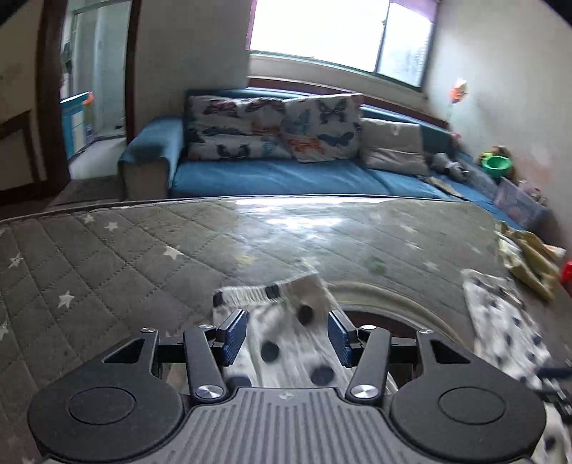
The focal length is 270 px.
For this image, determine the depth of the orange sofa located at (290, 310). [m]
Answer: Not in view
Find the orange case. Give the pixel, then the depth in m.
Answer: No orange case visible
